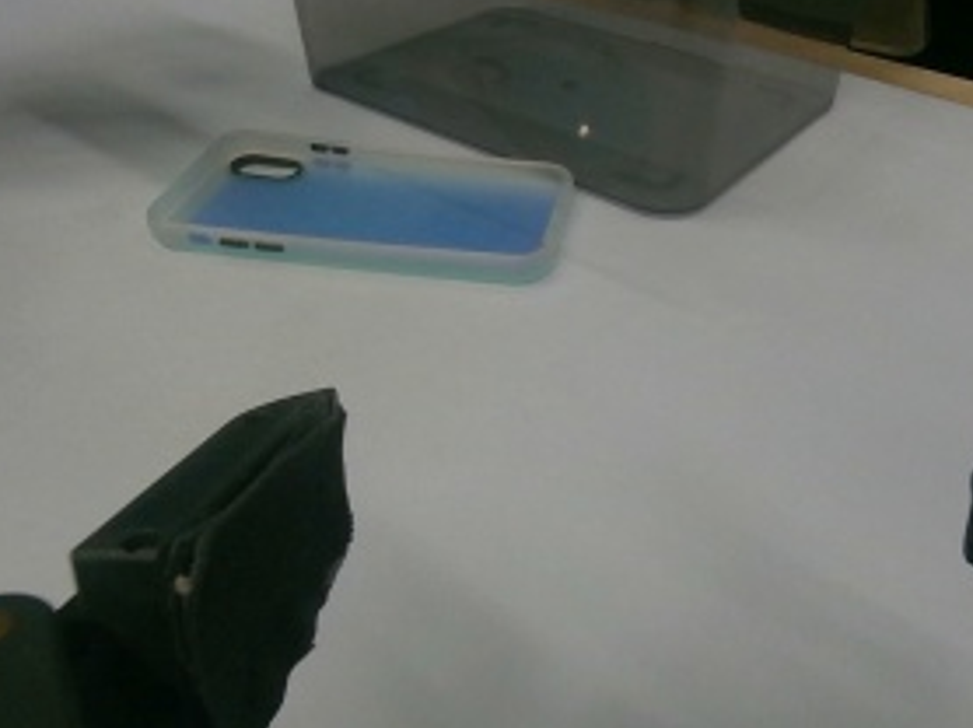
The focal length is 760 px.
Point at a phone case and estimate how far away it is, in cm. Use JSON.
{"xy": [285, 197], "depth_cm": 29.8}
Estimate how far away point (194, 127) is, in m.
0.34
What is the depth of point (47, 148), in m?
0.32
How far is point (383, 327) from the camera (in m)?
0.24
